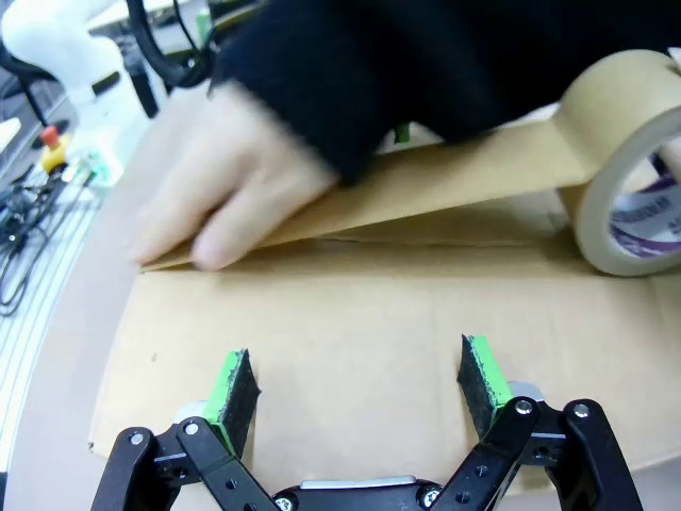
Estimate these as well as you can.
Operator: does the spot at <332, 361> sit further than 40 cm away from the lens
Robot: nope
